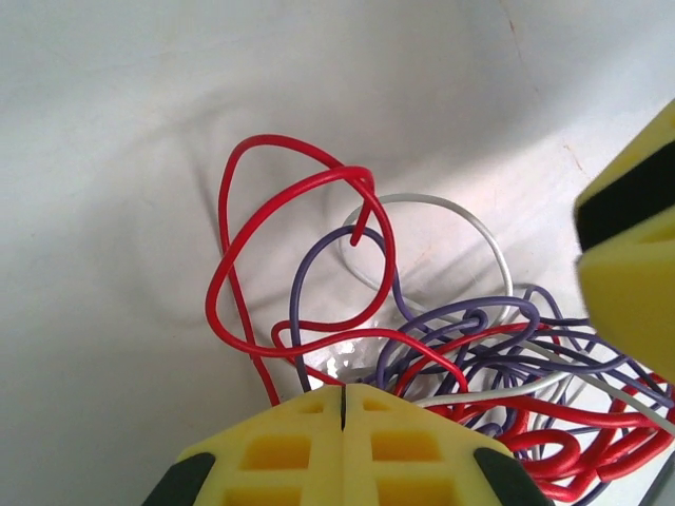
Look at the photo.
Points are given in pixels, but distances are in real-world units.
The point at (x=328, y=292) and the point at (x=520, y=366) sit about 6 cm from each other.
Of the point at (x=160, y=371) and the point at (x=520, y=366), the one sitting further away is the point at (x=520, y=366).
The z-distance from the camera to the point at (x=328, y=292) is 11 cm.
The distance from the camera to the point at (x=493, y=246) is 13 cm.
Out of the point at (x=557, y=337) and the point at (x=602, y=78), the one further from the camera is the point at (x=602, y=78).
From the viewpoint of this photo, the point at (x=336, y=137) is 11 cm away.
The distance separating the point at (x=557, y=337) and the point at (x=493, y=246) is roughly 4 cm.
